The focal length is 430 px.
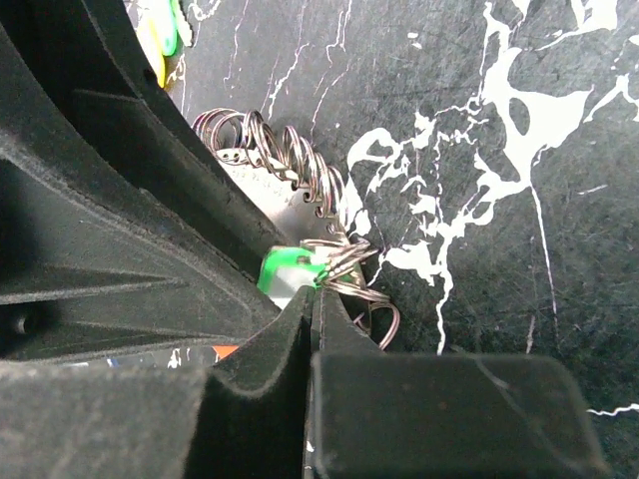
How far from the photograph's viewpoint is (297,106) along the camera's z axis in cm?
16.8

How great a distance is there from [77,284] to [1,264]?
1.8 centimetres

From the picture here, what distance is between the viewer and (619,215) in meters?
0.090

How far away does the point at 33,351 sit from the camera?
0.121m

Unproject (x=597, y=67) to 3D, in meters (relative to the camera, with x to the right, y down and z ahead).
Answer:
(0.061, -0.038, 0.092)

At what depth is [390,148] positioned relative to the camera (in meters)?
0.135

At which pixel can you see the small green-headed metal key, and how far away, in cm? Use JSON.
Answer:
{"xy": [288, 270], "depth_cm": 14.3}

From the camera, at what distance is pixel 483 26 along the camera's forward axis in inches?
4.36

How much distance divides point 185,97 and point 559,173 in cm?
19.6

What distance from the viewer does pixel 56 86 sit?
117mm

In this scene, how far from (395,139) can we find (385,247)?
0.034 meters

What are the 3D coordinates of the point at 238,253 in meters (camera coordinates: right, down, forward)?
(-0.027, 0.005, 0.144)

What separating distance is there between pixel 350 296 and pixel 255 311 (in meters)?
0.034

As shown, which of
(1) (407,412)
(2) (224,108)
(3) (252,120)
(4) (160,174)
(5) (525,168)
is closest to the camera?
(1) (407,412)

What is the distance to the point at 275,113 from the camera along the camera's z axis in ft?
0.583

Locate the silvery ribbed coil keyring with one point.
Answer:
(284, 150)

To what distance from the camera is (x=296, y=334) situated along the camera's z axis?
100 millimetres

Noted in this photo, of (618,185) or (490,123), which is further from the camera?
(490,123)

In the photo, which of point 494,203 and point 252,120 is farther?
point 252,120
